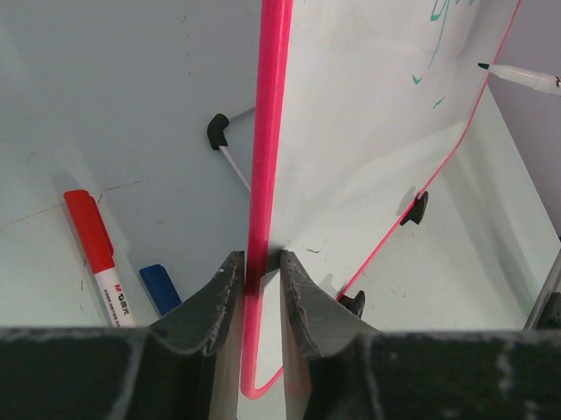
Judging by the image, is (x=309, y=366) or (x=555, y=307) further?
(x=555, y=307)

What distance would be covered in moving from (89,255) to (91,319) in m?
0.031

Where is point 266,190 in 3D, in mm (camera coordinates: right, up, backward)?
(-4, 6, -119)

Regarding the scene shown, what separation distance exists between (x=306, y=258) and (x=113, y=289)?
0.096 meters

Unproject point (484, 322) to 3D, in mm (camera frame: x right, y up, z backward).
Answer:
(226, -126, -441)

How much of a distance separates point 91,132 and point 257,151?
0.488ft

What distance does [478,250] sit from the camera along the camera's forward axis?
19.15 inches

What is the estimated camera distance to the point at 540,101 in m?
0.714

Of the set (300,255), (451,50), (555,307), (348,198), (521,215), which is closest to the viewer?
(300,255)

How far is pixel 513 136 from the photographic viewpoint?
2.488 ft

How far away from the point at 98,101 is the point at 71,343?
8.85 inches

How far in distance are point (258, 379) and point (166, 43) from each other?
0.226 m

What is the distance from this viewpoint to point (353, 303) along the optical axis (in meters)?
0.266

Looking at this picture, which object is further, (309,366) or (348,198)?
(348,198)

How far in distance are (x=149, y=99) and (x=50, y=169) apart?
79mm

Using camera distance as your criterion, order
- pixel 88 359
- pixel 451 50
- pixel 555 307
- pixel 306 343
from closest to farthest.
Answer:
pixel 88 359 → pixel 306 343 → pixel 451 50 → pixel 555 307

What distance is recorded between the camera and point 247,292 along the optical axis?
146 mm

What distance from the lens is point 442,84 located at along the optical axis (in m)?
0.265

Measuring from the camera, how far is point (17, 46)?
20.5cm

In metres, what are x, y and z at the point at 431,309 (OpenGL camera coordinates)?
(0.144, -0.096, -0.380)

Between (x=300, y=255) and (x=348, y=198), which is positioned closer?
(x=300, y=255)

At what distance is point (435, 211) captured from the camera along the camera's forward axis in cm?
44.6

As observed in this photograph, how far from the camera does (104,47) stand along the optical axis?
0.239 metres
